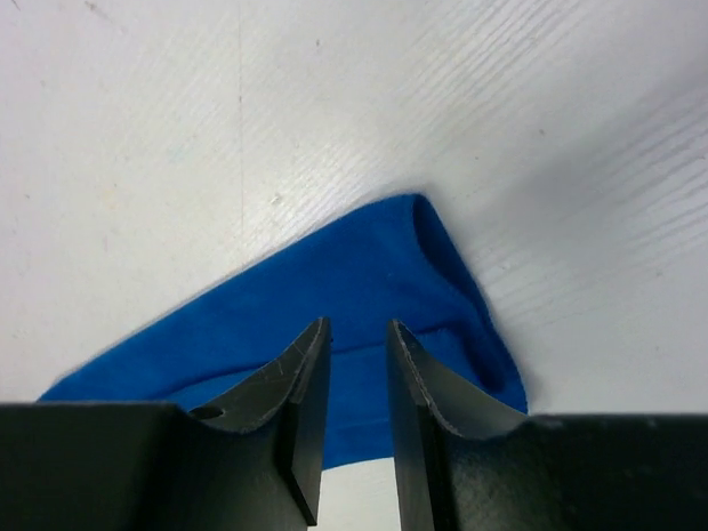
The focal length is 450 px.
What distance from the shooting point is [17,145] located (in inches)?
11.62

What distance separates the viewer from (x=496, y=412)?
0.073 m

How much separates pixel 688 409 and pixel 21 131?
1.302 feet

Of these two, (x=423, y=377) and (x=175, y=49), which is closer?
(x=423, y=377)

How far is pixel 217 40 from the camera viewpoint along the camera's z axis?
0.676 feet

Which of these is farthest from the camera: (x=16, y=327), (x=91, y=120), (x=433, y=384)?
(x=16, y=327)

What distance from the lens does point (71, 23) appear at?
0.237m

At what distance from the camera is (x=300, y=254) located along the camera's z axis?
228mm

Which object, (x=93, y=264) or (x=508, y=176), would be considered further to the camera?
(x=93, y=264)

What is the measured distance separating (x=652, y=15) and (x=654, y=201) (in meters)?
0.061

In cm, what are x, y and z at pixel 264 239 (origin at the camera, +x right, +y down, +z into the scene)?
(-4.8, -1.4, 24.2)

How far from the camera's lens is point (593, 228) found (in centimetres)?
17.2

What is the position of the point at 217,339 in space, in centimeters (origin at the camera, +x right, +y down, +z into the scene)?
(-8.5, 4.6, 28.1)

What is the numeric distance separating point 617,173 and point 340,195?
0.114 metres

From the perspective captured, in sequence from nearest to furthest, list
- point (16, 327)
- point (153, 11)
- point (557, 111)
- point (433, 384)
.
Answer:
1. point (433, 384)
2. point (557, 111)
3. point (153, 11)
4. point (16, 327)

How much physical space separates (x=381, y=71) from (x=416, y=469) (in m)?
0.156

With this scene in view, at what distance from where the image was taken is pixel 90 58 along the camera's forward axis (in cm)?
24.1

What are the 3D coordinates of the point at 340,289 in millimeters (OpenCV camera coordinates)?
(-7, 12, 226)

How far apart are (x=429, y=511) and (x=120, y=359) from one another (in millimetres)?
333

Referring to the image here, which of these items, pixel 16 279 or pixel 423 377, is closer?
pixel 423 377

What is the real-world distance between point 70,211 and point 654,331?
1.119ft

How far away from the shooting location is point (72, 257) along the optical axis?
32.1 cm

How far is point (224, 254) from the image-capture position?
0.258m
